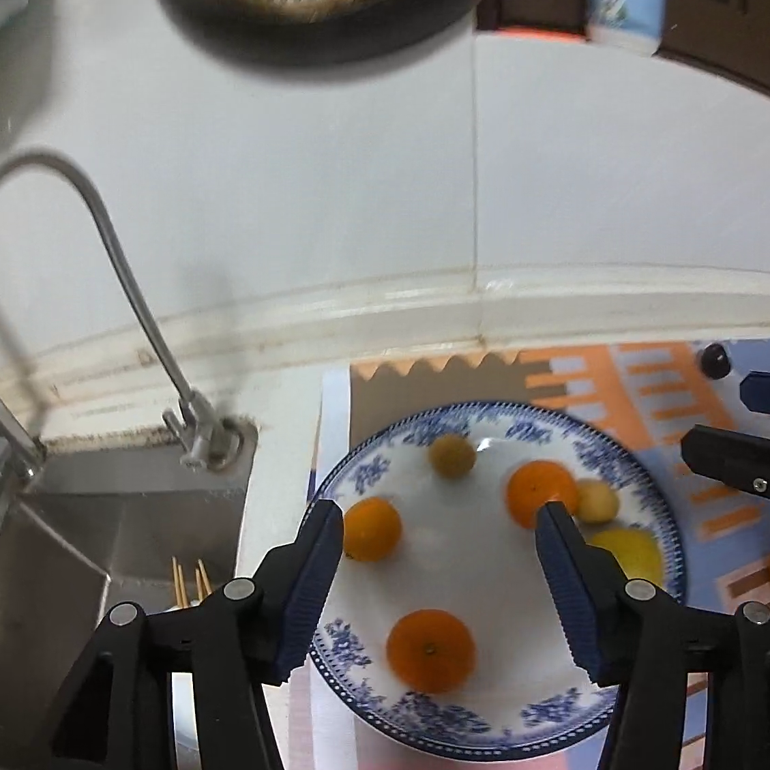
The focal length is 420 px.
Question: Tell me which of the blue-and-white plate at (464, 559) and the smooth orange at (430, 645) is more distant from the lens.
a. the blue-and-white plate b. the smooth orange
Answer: a. the blue-and-white plate

